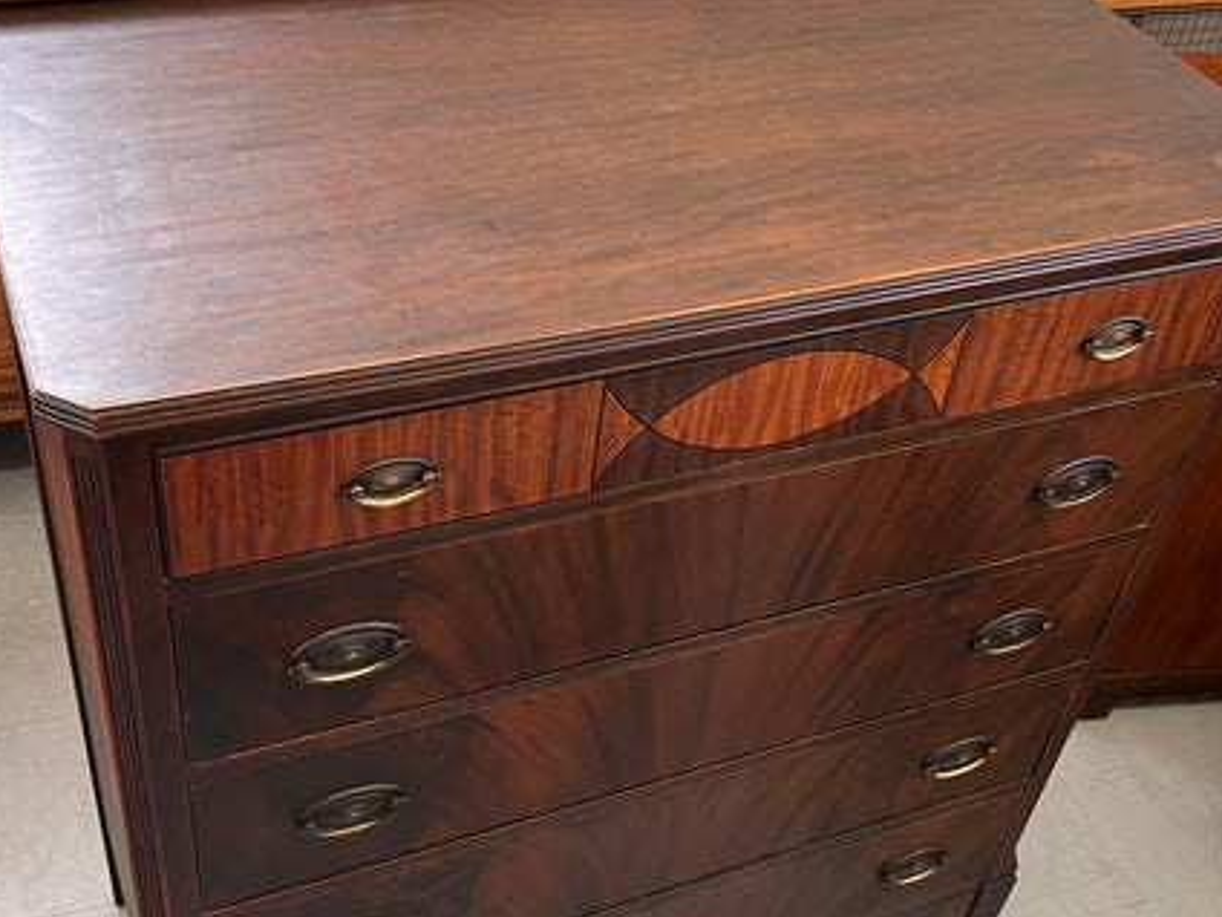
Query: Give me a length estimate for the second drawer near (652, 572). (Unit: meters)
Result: Probably 0.786 m.
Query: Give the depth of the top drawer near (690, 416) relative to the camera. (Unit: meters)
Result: Depth: 1.519 m.
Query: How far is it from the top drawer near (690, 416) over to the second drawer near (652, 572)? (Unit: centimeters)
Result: That's roughly 14.9 cm.
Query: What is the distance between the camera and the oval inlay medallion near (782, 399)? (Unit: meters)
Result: Maybe 1.545 m.
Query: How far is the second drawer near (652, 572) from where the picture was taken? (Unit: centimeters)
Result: Estimated at 161.2 cm.
